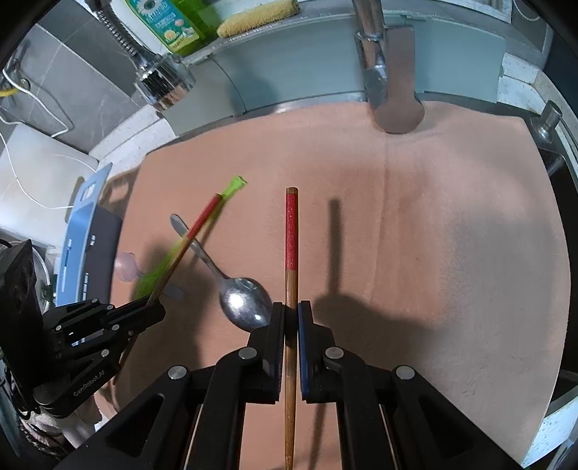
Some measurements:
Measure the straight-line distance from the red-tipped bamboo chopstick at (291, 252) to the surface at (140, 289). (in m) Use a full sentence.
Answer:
The 3D distance between the red-tipped bamboo chopstick at (291, 252) and the surface at (140, 289) comes to 0.204 metres.
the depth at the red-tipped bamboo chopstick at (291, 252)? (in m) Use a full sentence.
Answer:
The z-distance from the camera to the red-tipped bamboo chopstick at (291, 252) is 0.122 metres.
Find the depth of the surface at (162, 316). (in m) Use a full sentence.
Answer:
Seen from the camera, the surface at (162, 316) lies at a depth of 0.172 metres.
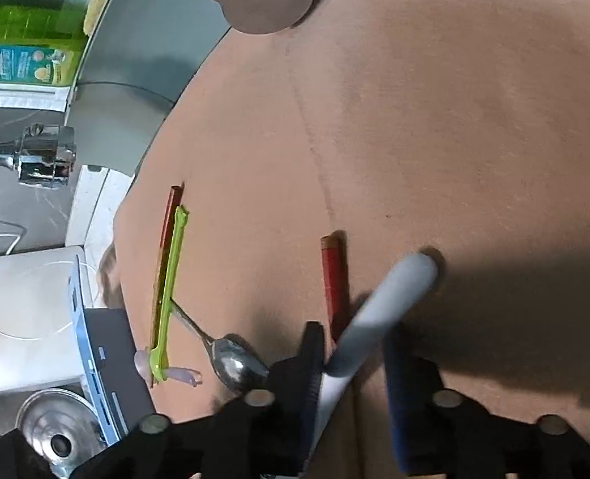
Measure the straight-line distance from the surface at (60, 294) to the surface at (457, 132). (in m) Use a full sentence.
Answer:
The 3D distance between the surface at (60, 294) and the surface at (457, 132) comes to 0.804 metres.
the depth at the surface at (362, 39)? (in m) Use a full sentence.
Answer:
The z-distance from the camera to the surface at (362, 39) is 0.123 metres.
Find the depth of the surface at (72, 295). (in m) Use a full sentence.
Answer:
Seen from the camera, the surface at (72, 295) lies at a depth of 0.439 metres.
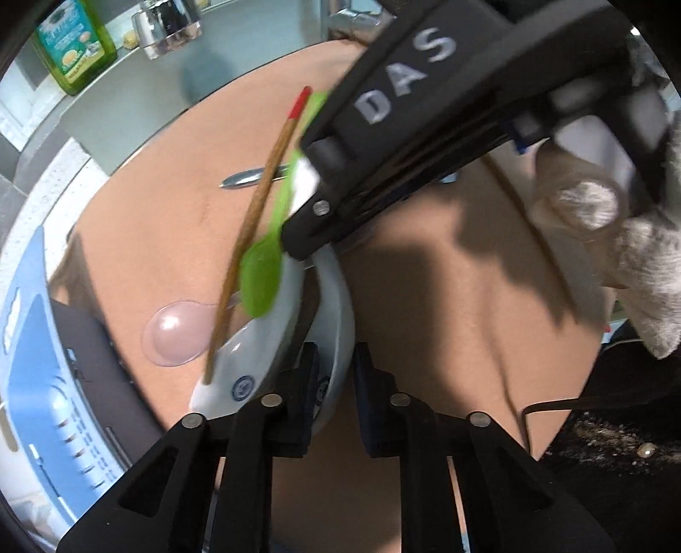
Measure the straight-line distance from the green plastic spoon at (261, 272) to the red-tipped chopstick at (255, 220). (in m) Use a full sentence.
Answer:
The 3D distance between the green plastic spoon at (261, 272) and the red-tipped chopstick at (255, 220) comes to 0.039 metres.
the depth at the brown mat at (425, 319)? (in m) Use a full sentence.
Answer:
The z-distance from the camera to the brown mat at (425, 319) is 0.136 metres.
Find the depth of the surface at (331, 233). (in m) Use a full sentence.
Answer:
Seen from the camera, the surface at (331, 233) lies at a depth of 0.104 metres.
